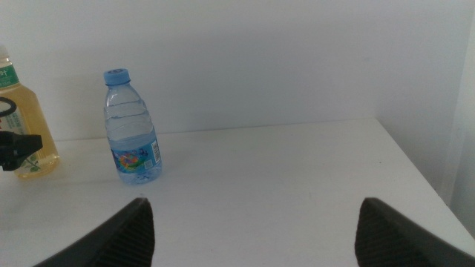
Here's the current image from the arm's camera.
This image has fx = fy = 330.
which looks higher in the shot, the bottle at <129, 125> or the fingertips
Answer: the bottle at <129, 125>
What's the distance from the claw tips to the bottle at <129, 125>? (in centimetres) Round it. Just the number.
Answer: 39
